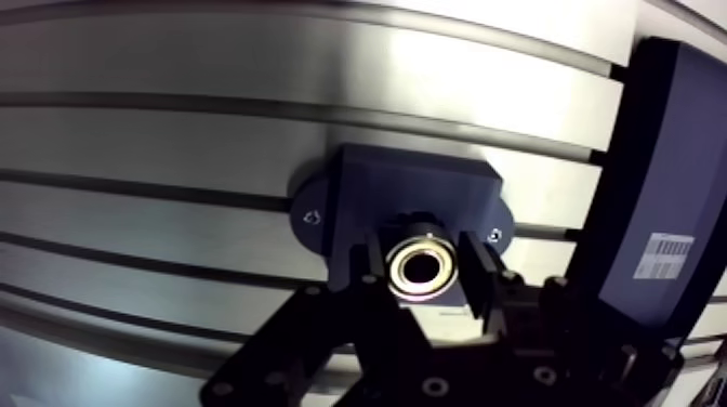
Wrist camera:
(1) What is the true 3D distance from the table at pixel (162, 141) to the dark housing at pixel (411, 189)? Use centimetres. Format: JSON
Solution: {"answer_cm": 12.7}
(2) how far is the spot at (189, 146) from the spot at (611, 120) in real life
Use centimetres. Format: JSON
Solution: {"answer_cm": 22.7}
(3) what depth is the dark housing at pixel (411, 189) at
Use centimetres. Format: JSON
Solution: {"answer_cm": 18.3}
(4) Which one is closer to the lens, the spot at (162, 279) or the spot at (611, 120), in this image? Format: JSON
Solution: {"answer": "spot at (611, 120)"}
